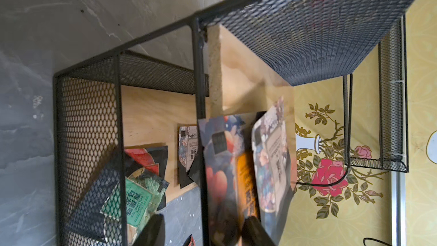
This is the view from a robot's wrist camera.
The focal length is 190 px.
* **the orange-printed tea bag near column 223, row 177 depth estimate:** 8.9 cm
* **vertical fingertip jog to the orange-printed tea bag near column 223, row 177 in wrist frame:** up by 2.5 cm
* **the orange-printed tea bag near column 223, row 177 sideways correction:** right by 1.1 cm
* **gripper approach offset of the red tea bag near column 149, row 158:** 13.3 cm
* **the red tea bag near column 149, row 158 left-right relation to gripper:** left
